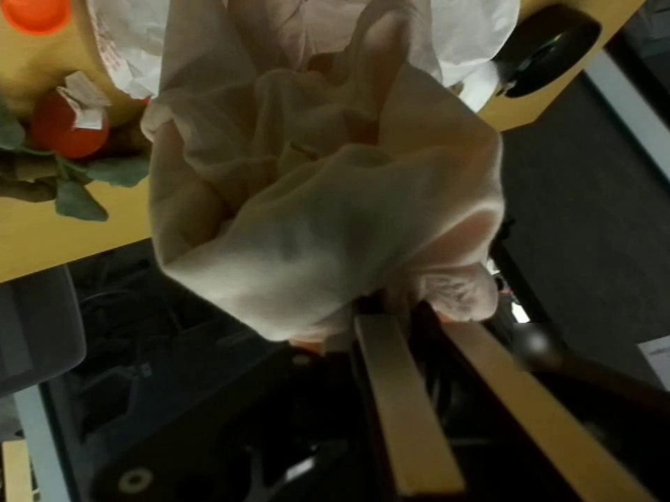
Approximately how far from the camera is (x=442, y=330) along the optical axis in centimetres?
14.3

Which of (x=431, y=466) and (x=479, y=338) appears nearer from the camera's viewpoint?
(x=431, y=466)

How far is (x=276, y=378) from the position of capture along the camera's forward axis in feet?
0.360

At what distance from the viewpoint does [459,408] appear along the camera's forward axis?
124 millimetres

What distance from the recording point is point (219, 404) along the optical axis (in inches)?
3.92

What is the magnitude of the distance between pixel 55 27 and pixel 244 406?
1.438 ft

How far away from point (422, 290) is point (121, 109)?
0.549m

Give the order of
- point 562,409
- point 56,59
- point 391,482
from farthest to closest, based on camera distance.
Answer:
point 56,59, point 562,409, point 391,482

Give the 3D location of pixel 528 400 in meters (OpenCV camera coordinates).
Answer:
(0.037, 0.029, 0.100)

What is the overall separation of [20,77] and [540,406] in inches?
22.56

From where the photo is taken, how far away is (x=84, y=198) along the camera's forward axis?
588 mm

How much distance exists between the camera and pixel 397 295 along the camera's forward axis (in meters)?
0.147

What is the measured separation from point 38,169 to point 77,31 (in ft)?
0.535

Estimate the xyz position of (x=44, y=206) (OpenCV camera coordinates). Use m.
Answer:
(-0.414, -0.063, 0.703)

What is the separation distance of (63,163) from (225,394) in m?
0.540

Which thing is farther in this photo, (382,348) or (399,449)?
(382,348)

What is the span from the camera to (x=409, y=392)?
101 millimetres

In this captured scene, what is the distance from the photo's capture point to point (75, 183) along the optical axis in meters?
0.572

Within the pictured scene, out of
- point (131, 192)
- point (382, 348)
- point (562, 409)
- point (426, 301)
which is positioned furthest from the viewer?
point (131, 192)

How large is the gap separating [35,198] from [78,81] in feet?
0.527

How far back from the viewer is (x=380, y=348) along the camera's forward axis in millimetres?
125

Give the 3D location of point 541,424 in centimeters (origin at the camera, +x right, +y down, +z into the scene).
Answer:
(3.6, 3.1, 9.3)

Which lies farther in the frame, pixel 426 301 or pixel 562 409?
pixel 426 301
